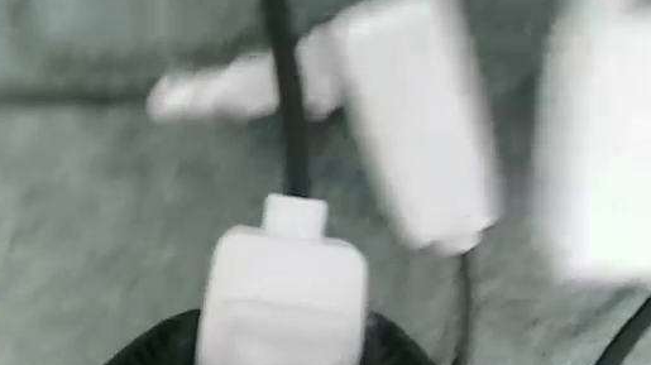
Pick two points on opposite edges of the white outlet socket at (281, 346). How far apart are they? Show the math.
Physical span: about 3.2 cm
Edges: (198, 342), (362, 351)
Apparent span = sqrt((362 - 198)^2 + (351 - 342)^2) = 164 px
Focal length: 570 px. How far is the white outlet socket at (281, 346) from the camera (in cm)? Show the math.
Distance from the camera = focal length * physical span / apparent span = 570 * 3.2 / 164 = 11.1 cm
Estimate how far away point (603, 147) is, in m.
0.140
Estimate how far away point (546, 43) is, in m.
0.131
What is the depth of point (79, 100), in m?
0.137
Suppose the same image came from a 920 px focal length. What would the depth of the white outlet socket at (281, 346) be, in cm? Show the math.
Distance from the camera = focal length * physical span / apparent span = 920 * 3.2 / 164 = 18.0 cm
